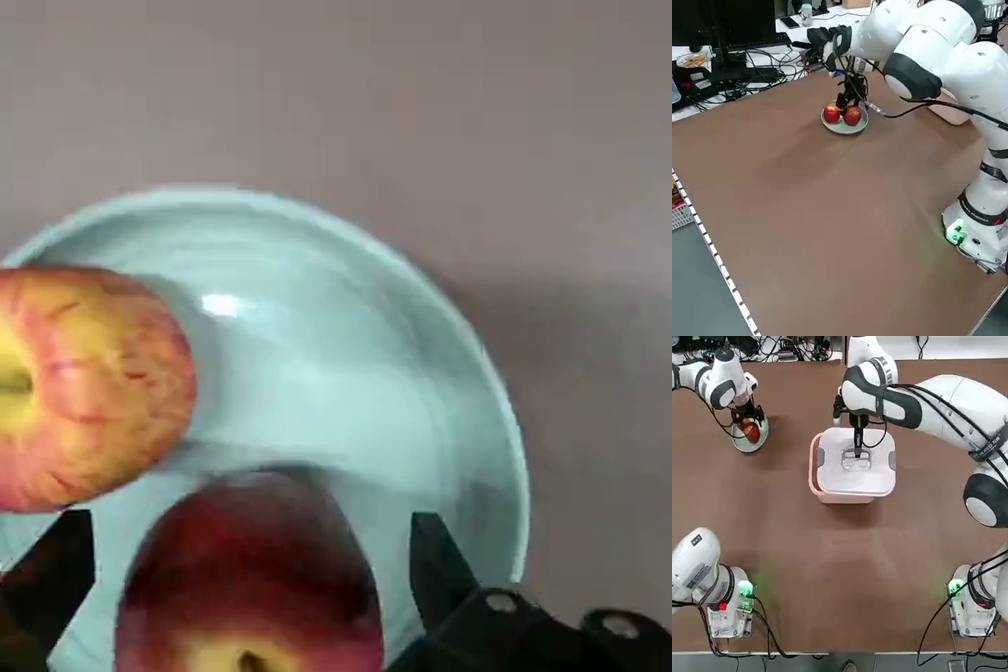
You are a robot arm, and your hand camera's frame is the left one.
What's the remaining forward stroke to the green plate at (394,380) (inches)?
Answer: 1.1
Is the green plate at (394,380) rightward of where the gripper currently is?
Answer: yes
